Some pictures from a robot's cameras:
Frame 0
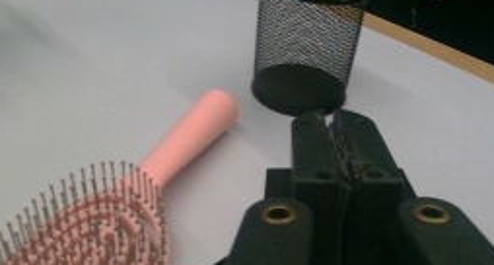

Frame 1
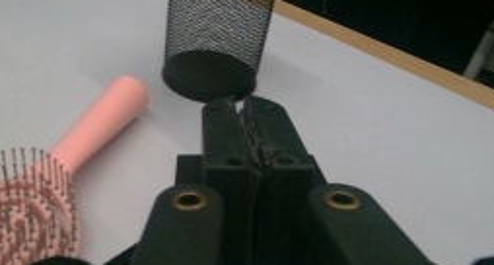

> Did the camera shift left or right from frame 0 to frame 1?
right
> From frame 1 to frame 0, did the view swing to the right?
no
